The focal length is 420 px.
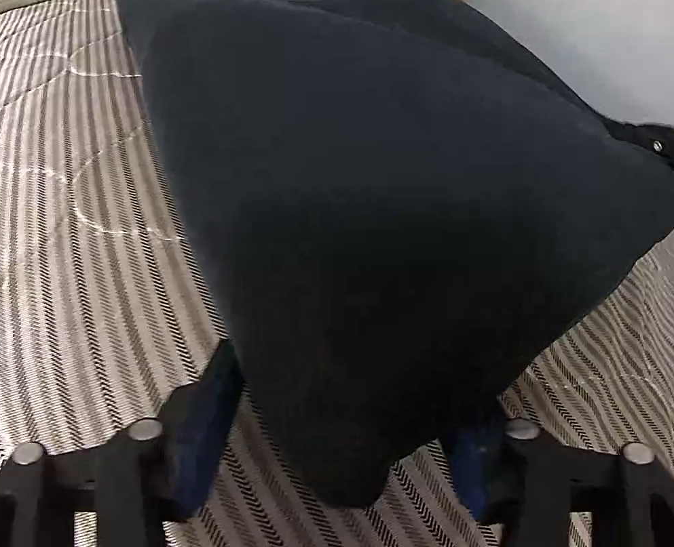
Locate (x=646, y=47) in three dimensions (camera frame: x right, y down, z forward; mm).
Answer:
(413, -288, 375)

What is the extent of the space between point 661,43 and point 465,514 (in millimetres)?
580

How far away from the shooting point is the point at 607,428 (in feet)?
0.493

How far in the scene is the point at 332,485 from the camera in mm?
107

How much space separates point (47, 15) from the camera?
27.5cm

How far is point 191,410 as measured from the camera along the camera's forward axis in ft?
0.284

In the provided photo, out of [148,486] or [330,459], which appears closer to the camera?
[148,486]

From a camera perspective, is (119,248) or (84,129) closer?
(119,248)

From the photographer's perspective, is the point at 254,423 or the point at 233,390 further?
the point at 254,423

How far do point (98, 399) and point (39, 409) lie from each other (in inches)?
0.92

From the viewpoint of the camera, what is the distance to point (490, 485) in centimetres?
7.0

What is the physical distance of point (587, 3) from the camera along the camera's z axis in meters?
0.418

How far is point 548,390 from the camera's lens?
0.157 metres

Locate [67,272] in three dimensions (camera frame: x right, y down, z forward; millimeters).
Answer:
(-108, 2, 142)

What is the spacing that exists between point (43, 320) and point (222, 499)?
0.093 meters

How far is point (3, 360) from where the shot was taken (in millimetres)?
115

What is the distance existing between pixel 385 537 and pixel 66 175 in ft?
0.674

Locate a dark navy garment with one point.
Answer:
[394,206]
